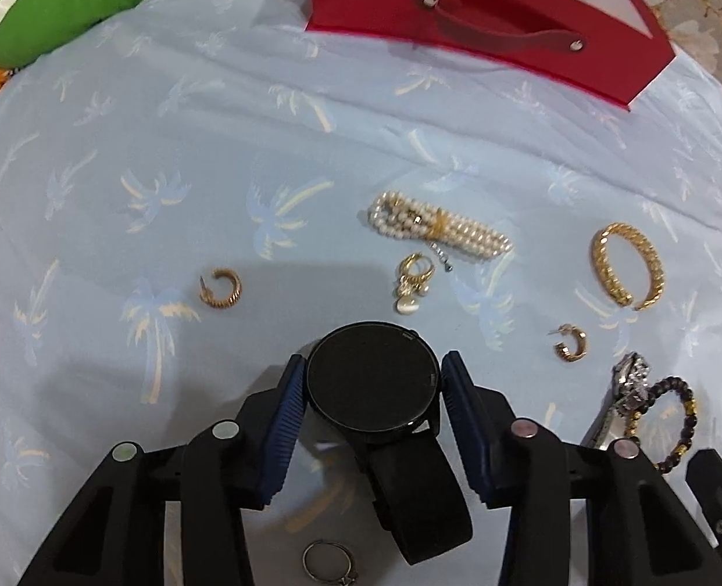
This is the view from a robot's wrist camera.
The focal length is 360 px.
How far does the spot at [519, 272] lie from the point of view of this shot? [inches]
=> Approx. 7 in
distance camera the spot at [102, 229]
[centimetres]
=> Approx. 16 cm
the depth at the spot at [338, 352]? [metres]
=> Approx. 0.12 m
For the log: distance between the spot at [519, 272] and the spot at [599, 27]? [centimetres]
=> Approx. 23 cm
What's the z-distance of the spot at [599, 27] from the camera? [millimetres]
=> Approx. 175 mm
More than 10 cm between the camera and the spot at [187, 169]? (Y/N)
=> Y
